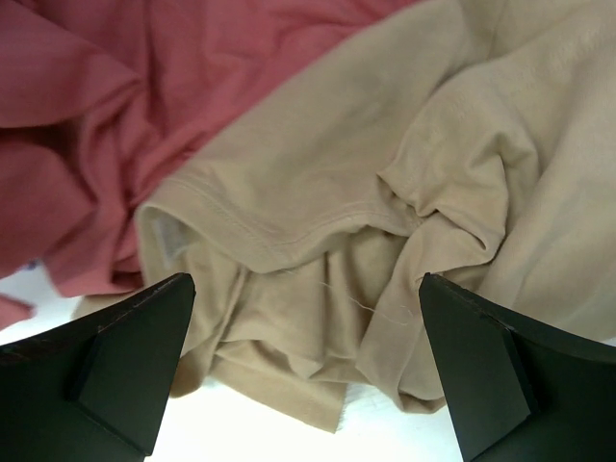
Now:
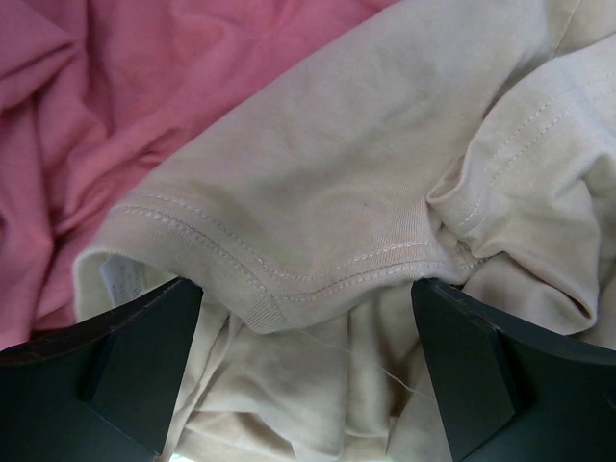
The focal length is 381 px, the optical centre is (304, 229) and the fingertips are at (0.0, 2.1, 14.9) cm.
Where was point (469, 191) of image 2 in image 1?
[406, 165]
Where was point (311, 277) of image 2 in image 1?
[293, 231]
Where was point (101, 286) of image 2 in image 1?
[157, 237]
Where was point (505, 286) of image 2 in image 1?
[435, 234]
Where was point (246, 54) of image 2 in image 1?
[254, 78]
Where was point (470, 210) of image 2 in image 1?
[407, 179]
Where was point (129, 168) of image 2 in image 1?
[175, 161]
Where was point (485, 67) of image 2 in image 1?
[420, 76]
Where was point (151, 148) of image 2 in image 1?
[189, 146]
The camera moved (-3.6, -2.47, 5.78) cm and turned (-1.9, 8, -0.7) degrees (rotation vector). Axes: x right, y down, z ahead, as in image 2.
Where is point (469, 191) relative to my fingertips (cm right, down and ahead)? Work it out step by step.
In image 1: (406, 165)
Lens distortion: small
Without the rotation = (406, 165) rotated by (1.9, -8, 0.7) degrees = (352, 155)
Shift in x = 352 - 469 = -117 px
Pixels from centre = 352 - 304 = 48 px
Depth = (focal length · move right - pixels from centre · move ahead) / shift = (381 · (-3.6) - 48 · 5.78) / (-117) = (-1371.6 - 277.44) / (-117) = -1649.04 / (-117) = 14.1 cm
Right of the camera = (x - centre x) · depth / focal length = (469 - 304) · 14.1 / 381 = 6.1 cm
Down from the camera = (y - centre y) · depth / focal length = (191 - 229) · 14.1 / 381 = -1.4 cm
Offset = (right, down, depth) - fingertips = (6.1, -1.4, 14.1) - (0.0, 2.1, 14.9) = (6.1, -3.5, -0.8) cm
Between the fingers? no
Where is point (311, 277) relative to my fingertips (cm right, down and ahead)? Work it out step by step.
In image 1: (293, 231)
Lens distortion: small
Without the rotation = (293, 231) rotated by (1.9, -8, 0.7) degrees = (239, 218)
Shift in x = 239 - 311 = -72 px
Pixels from centre = 239 - 304 = -65 px
Depth = (focal length · move right - pixels from centre · move ahead) / shift = (381 · (-3.6) - (-65) · 5.78) / (-72) = (-1371.6 - (-375.7)) / (-72) = -995.9 / (-72) = 13.8 cm
Right of the camera = (x - centre x) · depth / focal length = (311 - 304) · 13.8 / 381 = 0.3 cm
Down from the camera = (y - centre y) · depth / focal length = (277 - 229) · 13.8 / 381 = 1.7 cm
Offset = (right, down, depth) - fingertips = (0.3, 1.7, 13.8) - (0.0, 2.1, 14.9) = (0.3, -0.4, -1.1) cm
Between the fingers? maybe
